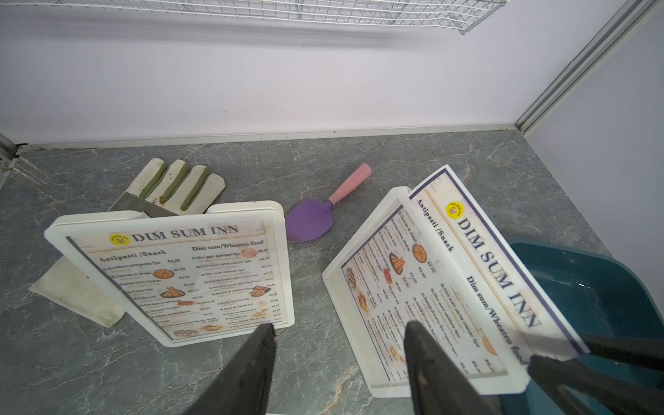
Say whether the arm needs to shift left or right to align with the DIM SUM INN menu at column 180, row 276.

Left

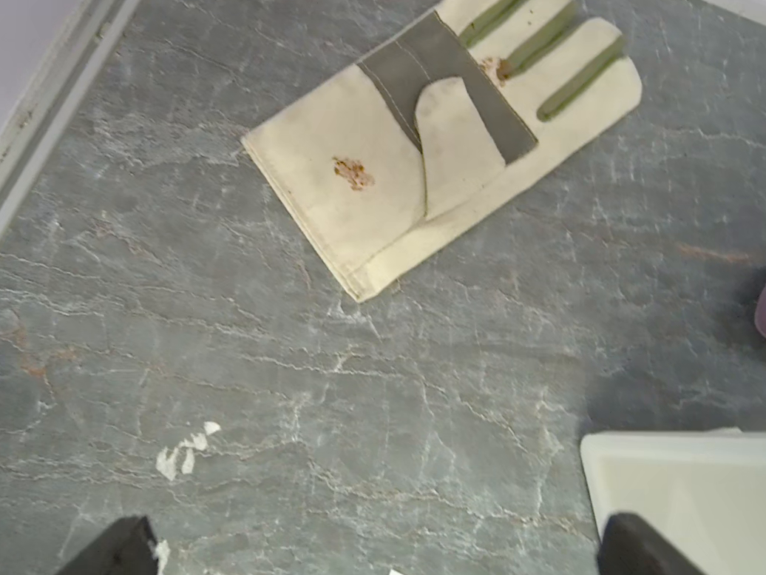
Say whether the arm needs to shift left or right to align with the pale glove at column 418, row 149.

Right

